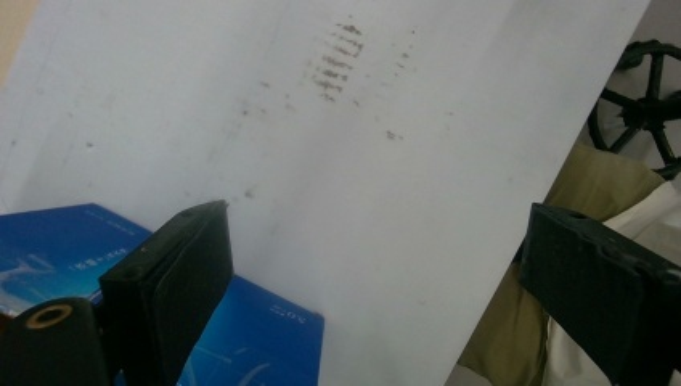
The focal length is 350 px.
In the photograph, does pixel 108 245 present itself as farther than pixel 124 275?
Yes

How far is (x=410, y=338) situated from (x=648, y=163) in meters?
0.984

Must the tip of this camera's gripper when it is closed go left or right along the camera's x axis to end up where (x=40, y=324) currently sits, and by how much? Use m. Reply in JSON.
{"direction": "left", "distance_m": 0.059}

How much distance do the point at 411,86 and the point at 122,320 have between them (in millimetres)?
311

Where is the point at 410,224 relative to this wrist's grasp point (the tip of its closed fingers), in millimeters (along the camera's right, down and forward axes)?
(57, 22, 222)

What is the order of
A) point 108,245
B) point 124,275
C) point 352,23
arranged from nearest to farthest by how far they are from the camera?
point 124,275 < point 108,245 < point 352,23

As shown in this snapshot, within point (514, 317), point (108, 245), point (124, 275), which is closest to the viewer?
point (124, 275)

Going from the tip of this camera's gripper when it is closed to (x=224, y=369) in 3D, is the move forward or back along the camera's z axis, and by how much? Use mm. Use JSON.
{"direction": "forward", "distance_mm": 91}

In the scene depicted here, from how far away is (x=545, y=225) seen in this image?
0.280 feet

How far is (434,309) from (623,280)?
0.976 ft

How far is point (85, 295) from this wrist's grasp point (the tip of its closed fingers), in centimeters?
18.5

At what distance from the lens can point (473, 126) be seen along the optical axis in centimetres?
33.0

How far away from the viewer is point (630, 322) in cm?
6.3

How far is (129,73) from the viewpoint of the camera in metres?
0.320

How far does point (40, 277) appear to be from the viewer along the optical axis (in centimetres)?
19.4

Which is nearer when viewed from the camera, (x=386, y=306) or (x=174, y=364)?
(x=174, y=364)

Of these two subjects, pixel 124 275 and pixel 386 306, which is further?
pixel 386 306

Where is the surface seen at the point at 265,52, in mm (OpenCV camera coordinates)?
(-69, -130, 321)

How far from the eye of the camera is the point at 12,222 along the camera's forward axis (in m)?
0.232

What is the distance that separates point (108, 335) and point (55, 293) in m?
0.174

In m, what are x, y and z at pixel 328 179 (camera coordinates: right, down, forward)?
(-0.012, -0.013, 0.330)

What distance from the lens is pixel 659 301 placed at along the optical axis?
5.9cm

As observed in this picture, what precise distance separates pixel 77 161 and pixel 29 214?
0.087m

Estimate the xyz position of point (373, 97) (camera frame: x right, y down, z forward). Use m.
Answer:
(0.030, -0.090, 0.326)

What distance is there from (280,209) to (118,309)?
0.890ft

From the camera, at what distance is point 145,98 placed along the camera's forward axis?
32.2 cm

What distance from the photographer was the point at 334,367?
34.2cm
